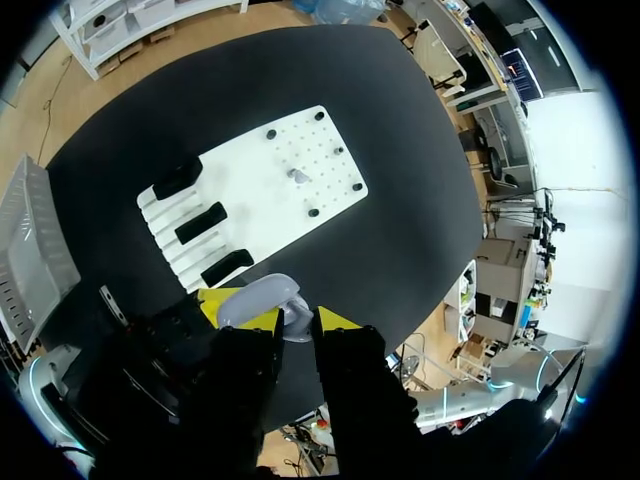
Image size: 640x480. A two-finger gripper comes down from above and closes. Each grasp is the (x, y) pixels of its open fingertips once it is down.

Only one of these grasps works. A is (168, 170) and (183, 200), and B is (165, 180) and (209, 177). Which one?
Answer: A

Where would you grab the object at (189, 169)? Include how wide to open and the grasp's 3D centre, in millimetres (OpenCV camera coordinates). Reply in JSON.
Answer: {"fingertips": [[173, 165], [188, 198]], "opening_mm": 48, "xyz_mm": [-152, -62, 217]}

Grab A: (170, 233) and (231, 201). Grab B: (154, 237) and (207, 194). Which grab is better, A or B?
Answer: A

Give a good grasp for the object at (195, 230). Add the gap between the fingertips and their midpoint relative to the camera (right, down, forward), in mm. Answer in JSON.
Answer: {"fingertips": [[194, 208], [210, 238]], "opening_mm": 42, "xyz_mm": [-124, -12, 230]}

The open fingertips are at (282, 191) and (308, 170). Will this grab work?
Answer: Yes

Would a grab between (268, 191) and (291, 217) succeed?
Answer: No

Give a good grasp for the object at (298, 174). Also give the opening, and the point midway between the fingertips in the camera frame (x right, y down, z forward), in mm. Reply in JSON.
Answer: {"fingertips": [[285, 189], [302, 169]], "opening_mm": 36, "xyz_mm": [-17, -69, 266]}

